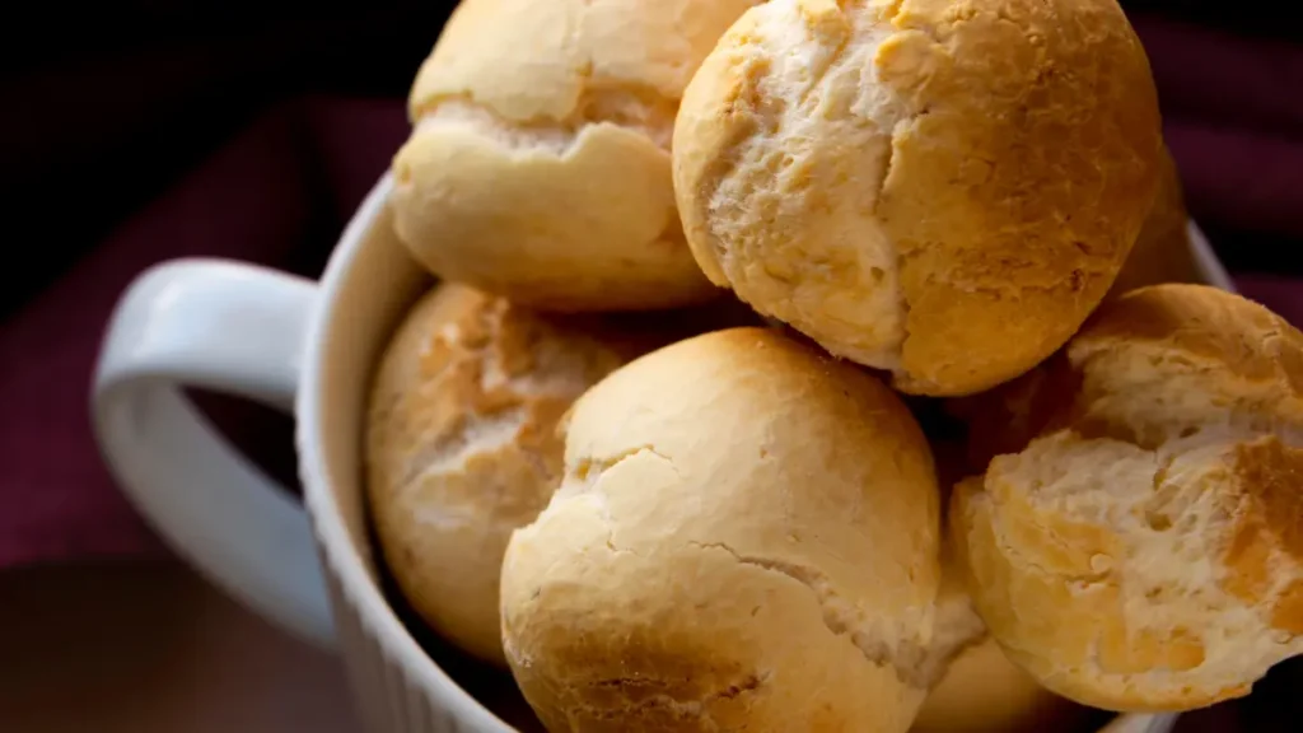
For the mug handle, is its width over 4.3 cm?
no
